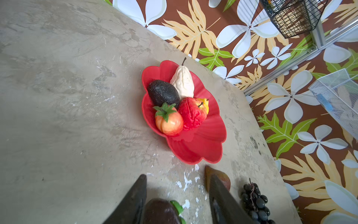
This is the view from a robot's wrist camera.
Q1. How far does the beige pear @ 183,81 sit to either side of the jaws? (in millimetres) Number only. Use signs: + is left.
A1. -15

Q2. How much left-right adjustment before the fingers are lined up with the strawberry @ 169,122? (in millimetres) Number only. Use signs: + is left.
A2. 13

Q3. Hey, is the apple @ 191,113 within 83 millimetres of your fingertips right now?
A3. No

